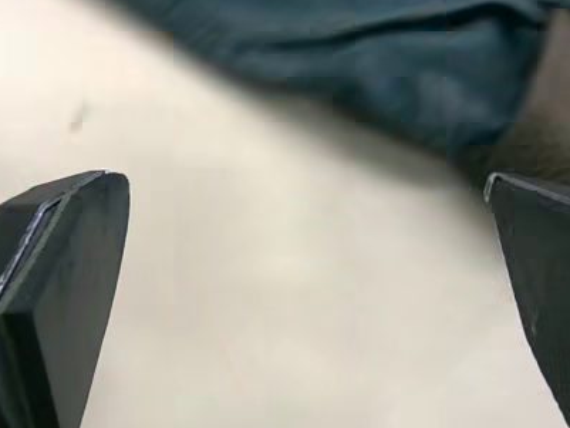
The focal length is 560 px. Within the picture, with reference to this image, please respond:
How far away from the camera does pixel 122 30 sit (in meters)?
0.175

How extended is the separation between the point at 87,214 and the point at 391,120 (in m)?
0.101

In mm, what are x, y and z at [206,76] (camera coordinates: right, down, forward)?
(-25, -44, 174)

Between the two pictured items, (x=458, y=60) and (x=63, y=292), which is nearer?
(x=63, y=292)

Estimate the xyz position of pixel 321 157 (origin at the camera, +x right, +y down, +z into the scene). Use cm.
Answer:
(1.1, -1.7, 17.0)

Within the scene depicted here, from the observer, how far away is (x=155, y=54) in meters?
0.173

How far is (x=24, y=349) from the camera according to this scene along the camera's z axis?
0.196 ft

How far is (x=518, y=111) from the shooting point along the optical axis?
15.7 centimetres

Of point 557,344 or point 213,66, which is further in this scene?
point 213,66

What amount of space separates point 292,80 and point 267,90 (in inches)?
0.47

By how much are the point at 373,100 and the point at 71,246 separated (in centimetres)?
10.6

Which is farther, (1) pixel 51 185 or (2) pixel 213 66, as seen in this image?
(2) pixel 213 66

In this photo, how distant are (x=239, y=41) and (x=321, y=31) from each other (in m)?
0.026

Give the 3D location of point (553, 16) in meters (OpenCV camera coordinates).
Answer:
(0.085, -0.063, 0.177)

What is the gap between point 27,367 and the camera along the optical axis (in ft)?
0.200

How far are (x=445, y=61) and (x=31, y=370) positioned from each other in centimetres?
13.8

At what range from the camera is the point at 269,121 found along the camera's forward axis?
0.562ft

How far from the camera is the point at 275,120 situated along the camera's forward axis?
0.172m

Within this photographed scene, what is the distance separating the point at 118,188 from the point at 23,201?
2.2cm

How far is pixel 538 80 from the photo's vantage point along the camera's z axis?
161mm

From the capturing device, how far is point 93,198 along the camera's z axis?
7.7 cm
